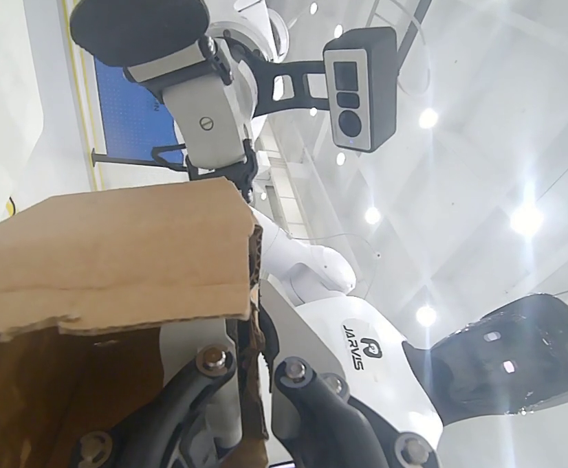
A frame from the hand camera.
Query: depth from camera for pixel x=359, y=103
Answer in a sentence.
Result: Pixel x=359, y=103 is at a depth of 0.22 m.
Query: Say the depth of pixel x=465, y=96. Answer in a sentence.
Result: As far as I can tell, pixel x=465, y=96 is 4.53 m from the camera.
Query: What's the spatial distance between pixel x=465, y=96 and pixel x=511, y=19? Answer in a sentence.
Result: The real-world distance between pixel x=465, y=96 and pixel x=511, y=19 is approximately 0.88 m.
Query: What distance is there between pixel x=505, y=375 and pixel x=359, y=103? Answer in a sentence.
Result: distance from pixel x=505, y=375 to pixel x=359, y=103 is roughly 0.49 m
Query: Does pixel x=511, y=19 lie farther from the camera than pixel x=430, y=68? Reply YES or NO.
Result: NO
Query: Between pixel x=9, y=176 and pixel x=430, y=68, how far is it? Answer in a sentence.
Result: distance from pixel x=430, y=68 to pixel x=9, y=176 is roughly 5.53 m
Query: Farther one, pixel x=552, y=152 or pixel x=505, y=375? Answer in a sentence.
Result: Looking at pixel x=552, y=152 and pixel x=505, y=375, the one further back is pixel x=552, y=152.
Query: Is it more than 0.2 m from the camera to pixel x=9, y=176? Reply YES or NO.
Result: YES
